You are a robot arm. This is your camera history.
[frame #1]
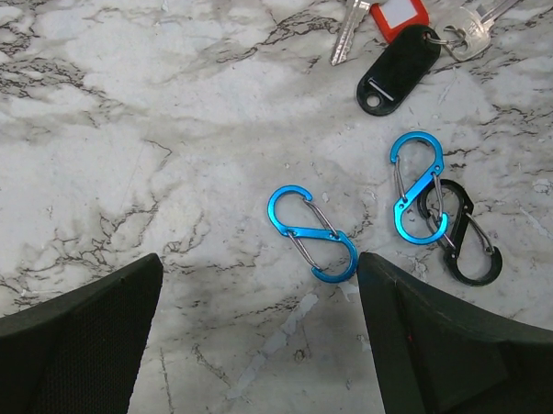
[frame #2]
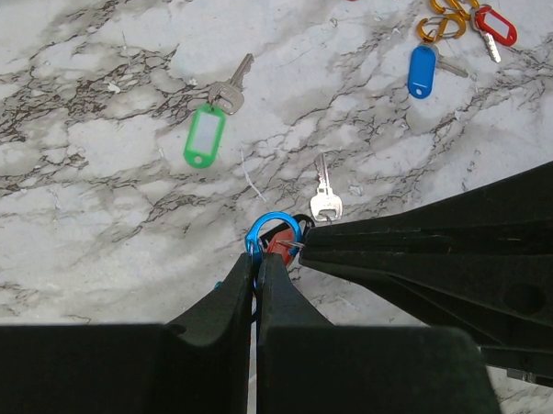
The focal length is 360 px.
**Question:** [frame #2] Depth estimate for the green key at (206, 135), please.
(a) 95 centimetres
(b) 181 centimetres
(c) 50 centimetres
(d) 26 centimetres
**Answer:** (d)

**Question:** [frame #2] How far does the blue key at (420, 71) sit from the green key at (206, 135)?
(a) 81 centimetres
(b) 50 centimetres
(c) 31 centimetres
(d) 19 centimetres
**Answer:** (d)

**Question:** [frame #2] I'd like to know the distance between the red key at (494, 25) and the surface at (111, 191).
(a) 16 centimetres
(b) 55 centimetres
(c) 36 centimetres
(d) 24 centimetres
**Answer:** (c)

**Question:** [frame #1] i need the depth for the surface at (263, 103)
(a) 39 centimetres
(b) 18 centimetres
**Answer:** (b)

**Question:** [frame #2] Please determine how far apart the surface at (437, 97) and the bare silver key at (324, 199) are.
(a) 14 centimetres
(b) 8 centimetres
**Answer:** (a)

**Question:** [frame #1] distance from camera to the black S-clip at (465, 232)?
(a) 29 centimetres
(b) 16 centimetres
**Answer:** (b)

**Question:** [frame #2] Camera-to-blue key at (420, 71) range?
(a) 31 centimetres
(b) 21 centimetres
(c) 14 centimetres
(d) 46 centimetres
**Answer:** (a)

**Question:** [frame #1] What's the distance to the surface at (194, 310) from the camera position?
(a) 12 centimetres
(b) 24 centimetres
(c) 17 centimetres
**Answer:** (c)

